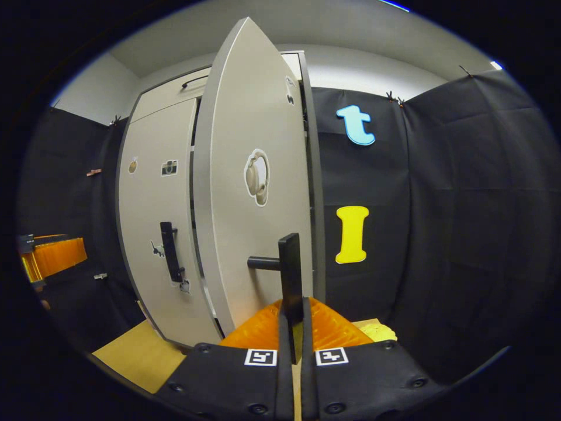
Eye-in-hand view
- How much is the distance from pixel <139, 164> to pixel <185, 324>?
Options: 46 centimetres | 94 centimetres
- 46 centimetres
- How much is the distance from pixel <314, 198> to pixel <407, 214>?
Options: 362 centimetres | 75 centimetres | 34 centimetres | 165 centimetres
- 75 centimetres
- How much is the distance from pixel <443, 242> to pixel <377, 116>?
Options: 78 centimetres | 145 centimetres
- 78 centimetres
